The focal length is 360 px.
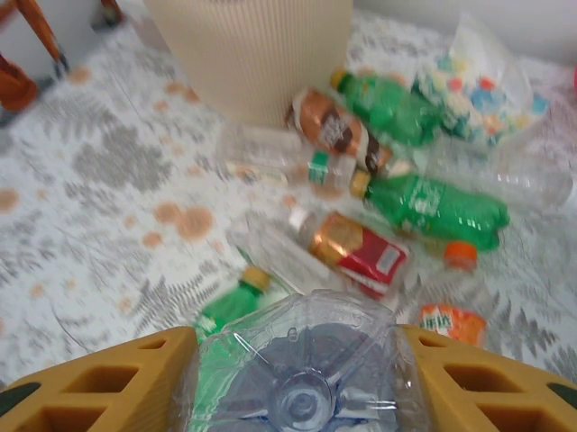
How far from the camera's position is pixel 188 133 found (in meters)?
0.508

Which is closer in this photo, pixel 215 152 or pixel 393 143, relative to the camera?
pixel 393 143

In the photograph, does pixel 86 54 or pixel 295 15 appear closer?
pixel 295 15

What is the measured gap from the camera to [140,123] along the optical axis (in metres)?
0.527

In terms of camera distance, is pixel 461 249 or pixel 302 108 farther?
pixel 302 108

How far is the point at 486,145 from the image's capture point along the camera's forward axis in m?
0.397

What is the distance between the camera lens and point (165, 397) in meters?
0.071

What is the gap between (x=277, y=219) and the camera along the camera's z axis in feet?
1.420

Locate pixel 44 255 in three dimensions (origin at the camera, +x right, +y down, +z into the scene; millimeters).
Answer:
(-309, 50, 444)

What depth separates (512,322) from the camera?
13.94 inches

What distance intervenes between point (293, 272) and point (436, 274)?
0.157 m

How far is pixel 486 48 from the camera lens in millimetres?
404

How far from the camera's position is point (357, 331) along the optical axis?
79 millimetres

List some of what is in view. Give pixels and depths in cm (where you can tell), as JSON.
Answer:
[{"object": "clear bottle", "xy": [306, 378]}, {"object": "green bottle", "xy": [230, 306], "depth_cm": 34.1}]

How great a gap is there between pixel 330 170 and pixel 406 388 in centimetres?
34.0

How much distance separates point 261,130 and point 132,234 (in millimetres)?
208

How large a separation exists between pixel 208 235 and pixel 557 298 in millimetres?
384

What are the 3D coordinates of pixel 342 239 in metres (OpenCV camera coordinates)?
(0.052, 0.024, 0.351)
